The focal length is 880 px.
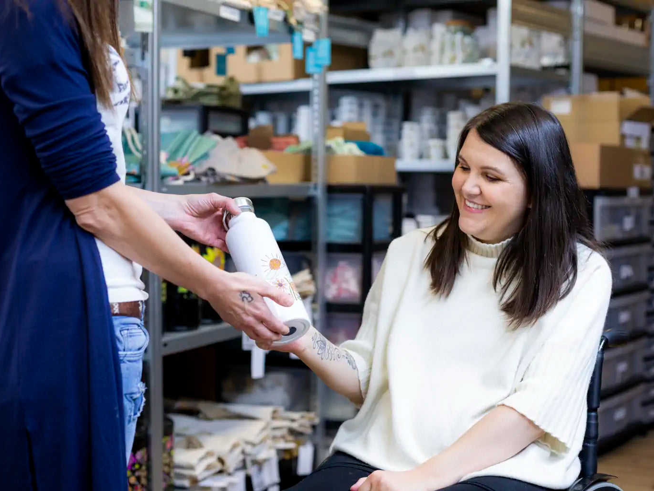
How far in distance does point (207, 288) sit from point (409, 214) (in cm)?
318

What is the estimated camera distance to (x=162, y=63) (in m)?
4.70

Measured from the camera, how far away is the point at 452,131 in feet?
13.7

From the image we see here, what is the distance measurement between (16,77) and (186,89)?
94.7 inches

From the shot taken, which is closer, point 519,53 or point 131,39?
point 131,39

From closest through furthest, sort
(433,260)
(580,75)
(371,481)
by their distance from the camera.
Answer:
(371,481) < (433,260) < (580,75)

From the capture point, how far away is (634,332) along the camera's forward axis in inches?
169

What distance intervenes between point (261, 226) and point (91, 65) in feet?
1.32

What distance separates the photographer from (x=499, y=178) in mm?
1775

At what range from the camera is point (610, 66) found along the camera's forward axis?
4893mm

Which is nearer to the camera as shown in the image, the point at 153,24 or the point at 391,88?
the point at 153,24

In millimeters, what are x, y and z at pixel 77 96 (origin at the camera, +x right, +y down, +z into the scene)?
(-321, -192, 1133)

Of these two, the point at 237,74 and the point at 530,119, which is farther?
the point at 237,74

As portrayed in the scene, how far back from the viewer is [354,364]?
185 cm

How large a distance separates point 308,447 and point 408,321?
1.65 metres

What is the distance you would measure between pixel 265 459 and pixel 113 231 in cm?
200

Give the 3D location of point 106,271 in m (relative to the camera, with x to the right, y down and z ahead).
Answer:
(-0.31, 0.04, 1.25)

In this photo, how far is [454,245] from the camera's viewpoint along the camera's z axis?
1.89m

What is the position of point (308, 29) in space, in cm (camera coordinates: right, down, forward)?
(-7, -78, 319)

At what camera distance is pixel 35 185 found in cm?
119

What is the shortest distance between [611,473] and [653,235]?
1.39 meters

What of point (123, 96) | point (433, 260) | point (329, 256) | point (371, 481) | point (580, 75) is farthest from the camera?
point (580, 75)

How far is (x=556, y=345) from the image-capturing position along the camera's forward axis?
1668 mm
